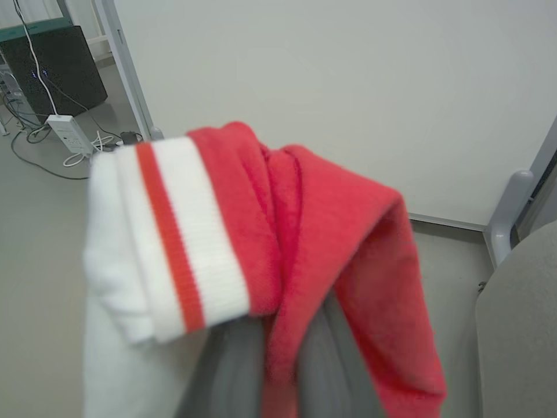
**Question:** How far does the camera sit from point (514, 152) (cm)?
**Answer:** Roughly 54.1 centimeters from the viewpoint.

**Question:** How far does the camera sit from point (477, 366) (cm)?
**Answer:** Roughly 49.9 centimeters from the viewpoint.

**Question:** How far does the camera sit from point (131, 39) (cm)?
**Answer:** Roughly 69.9 centimeters from the viewpoint.

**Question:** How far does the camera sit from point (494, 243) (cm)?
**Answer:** Roughly 63.2 centimeters from the viewpoint.

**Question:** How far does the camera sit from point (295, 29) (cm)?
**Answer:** Roughly 55.4 centimeters from the viewpoint.

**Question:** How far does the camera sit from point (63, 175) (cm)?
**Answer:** Roughly 113.3 centimeters from the viewpoint.

